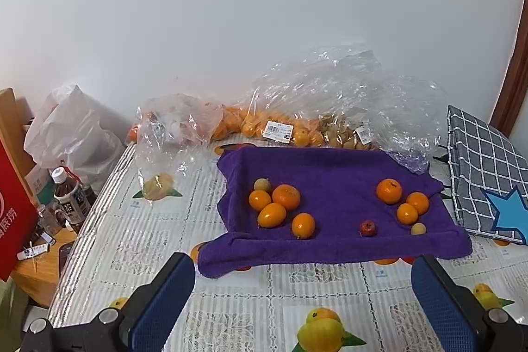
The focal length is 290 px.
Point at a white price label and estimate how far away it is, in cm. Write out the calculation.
Location: (278, 131)
Opposite edges: (264, 129), (292, 135)
Span in the image = sqrt((292 - 264)^2 + (135 - 129)^2) = 29 px
Actual span ≈ 6.0 cm
Distance from the camera = focal length * actual span / span in the image = 290 * 6.0 / 29 = 60.0 cm
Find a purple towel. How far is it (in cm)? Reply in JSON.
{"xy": [336, 176], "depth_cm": 50.6}
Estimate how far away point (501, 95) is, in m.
0.67
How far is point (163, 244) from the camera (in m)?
0.36
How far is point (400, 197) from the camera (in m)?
0.45
